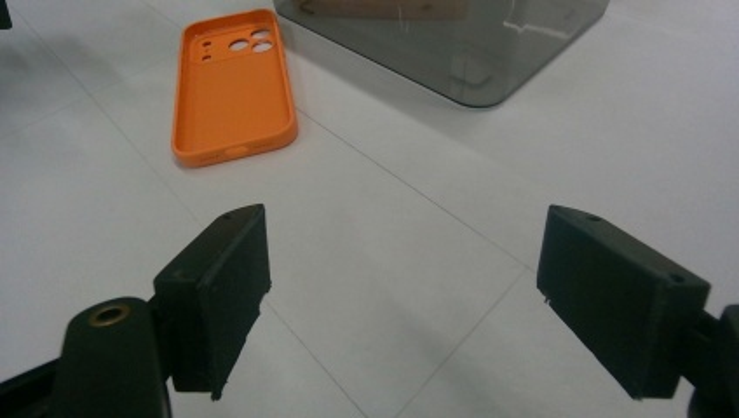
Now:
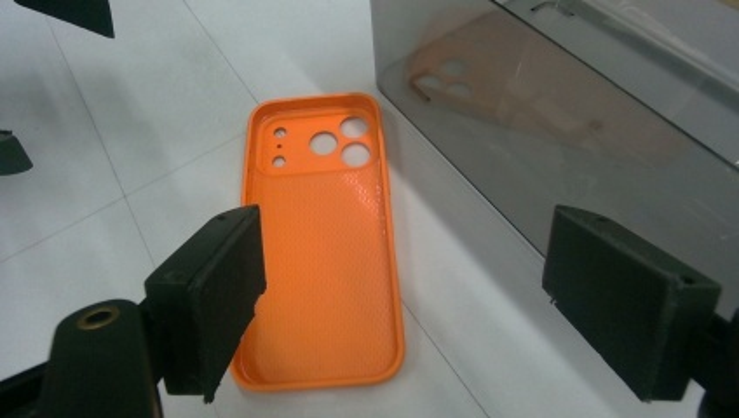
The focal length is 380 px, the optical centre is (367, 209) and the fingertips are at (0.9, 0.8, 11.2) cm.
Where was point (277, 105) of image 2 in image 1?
[202, 25]
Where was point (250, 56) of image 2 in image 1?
[182, 12]
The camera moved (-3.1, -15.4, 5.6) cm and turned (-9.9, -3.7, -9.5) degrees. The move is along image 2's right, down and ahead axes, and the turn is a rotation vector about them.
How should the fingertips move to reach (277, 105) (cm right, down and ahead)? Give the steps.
Match in image 1: (202, 25)
Lens distortion: small
With the camera's turn undone = (202, 25) rotated by (9.9, 3.7, 9.5) degrees = (254, -84)
Parallax in y = -84 - 105 = -189 px
Pixels from centre = -84 - 209 = -293 px
Depth = (focal length * move down - pixels from centre * move ahead) / parallax = (380 * (-15.4) - (-293) * 5.6) / (-189) = (-5852 - (-1640.8)) / (-189) = -4211.2 / (-189) = 22.3 cm
Right of the camera = (x - centre x) * depth / focal length = (277 - 367) * 22.3 / 380 = -5.3 cm
Down from the camera = (y - centre y) * depth / focal length = (105 - 209) * 22.3 / 380 = -6.1 cm
From the fingertips = (right, down, depth) - fingertips = (-5.3, -6.1, 22.3) - (0.9, 0.8, 11.2) = (-6.2, -6.9, 11.1) cm
Would closing now pinch that exact spot? no
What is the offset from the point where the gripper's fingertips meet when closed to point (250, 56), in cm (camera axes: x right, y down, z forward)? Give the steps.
Match in image 1: (182, 12)
Lens distortion: small
With the camera's turn undone = (182, 12) rotated by (9.9, 3.7, 9.5) degrees = (235, -103)
Parallax in y = -103 - 56 = -159 px
Pixels from centre = -103 - 209 = -312 px
Depth = (focal length * move down - pixels from centre * move ahead) / parallax = (380 * (-15.4) - (-312) * 5.6) / (-159) = (-5852 - (-1747.2)) / (-159) = -4104.8 / (-159) = 25.8 cm
Right of the camera: about -8.1 cm
Down from the camera: about -10.5 cm
From the fingertips = (right, down, depth) - fingertips = (-8.1, -10.5, 25.8) - (0.9, 0.8, 11.2) = (-9.0, -11.3, 14.6) cm
Would closing now pinch that exact spot? no
